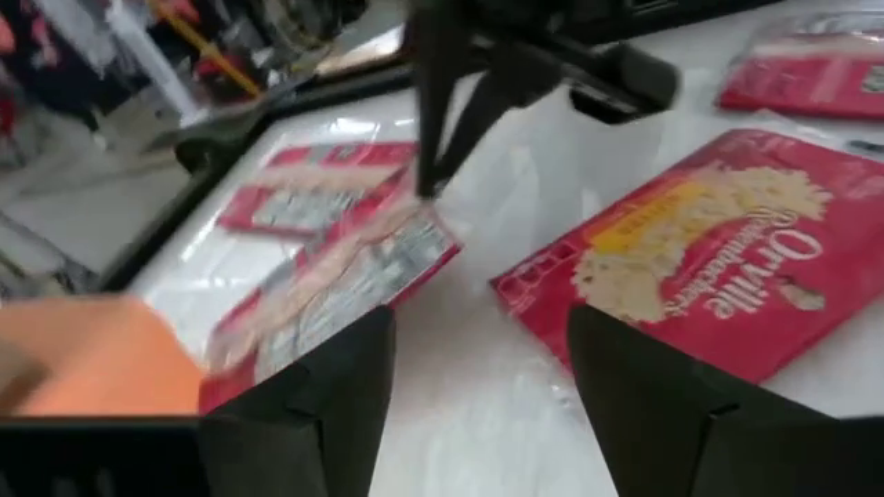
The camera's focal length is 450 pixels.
[request] whats the distance gripper tips -> the packet at (x=728, y=260)
Use cm.
[reply] 12.4 centimeters
